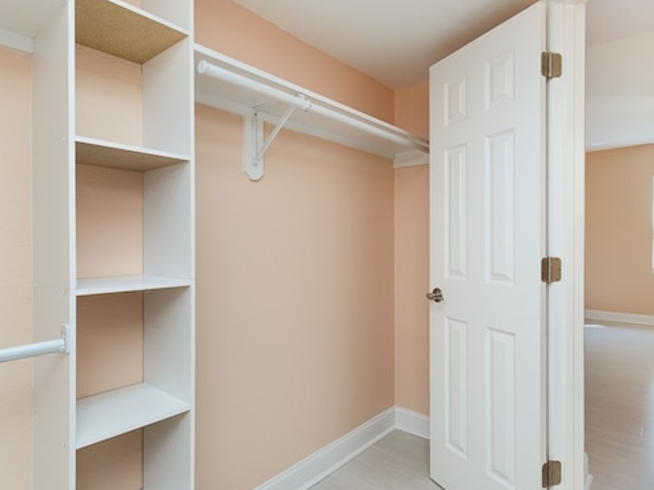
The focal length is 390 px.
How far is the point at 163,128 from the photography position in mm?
1240

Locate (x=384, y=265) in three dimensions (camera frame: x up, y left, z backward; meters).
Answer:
(-0.14, -0.38, -2.59)

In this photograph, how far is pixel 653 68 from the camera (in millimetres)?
2464

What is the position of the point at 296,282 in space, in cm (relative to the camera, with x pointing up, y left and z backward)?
(-19, 15, -199)

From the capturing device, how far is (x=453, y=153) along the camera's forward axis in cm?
193

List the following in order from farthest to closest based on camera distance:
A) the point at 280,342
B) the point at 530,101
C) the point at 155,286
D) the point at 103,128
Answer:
the point at 280,342 → the point at 530,101 → the point at 103,128 → the point at 155,286

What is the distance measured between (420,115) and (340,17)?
3.13 feet

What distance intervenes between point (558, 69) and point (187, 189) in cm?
145

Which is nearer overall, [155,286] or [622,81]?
[155,286]

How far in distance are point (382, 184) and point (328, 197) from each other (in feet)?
1.84

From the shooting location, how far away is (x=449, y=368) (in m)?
1.96

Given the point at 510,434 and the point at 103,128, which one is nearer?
the point at 103,128

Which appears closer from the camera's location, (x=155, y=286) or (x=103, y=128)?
(x=155, y=286)

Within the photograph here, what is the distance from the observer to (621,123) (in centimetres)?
405

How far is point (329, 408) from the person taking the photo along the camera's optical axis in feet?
7.17

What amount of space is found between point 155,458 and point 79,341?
436mm

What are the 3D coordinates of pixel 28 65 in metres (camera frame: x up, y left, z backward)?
(0.49, 0.82, -1.11)

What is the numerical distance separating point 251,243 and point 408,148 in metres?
1.22

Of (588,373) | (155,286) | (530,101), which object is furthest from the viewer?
(588,373)

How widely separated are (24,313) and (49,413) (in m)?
0.29

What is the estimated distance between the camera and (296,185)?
1.98 m

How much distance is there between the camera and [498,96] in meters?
1.67

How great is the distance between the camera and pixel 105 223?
126cm
